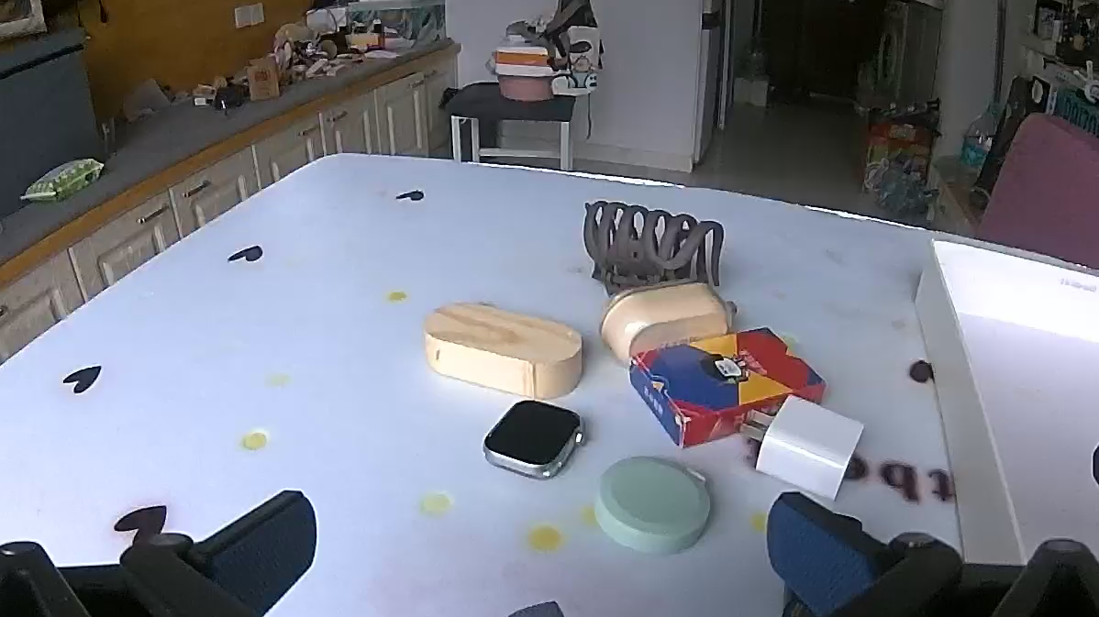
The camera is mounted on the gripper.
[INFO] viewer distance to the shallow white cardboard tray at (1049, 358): 37.6 centimeters
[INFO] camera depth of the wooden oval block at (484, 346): 36.1 centimeters
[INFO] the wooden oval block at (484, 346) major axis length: 8.8 centimeters
